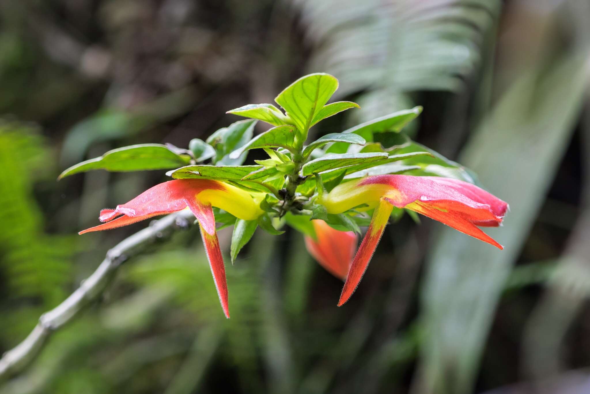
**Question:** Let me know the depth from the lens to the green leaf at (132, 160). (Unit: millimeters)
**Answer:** 205 mm

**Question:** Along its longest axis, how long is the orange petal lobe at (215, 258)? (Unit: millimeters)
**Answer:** 35 mm

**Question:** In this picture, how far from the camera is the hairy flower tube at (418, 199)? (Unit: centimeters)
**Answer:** 17.0 cm

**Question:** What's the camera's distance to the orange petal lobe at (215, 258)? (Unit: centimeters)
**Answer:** 17.5 cm

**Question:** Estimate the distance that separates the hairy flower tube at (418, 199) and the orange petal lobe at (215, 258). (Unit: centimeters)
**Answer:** 6.4 cm

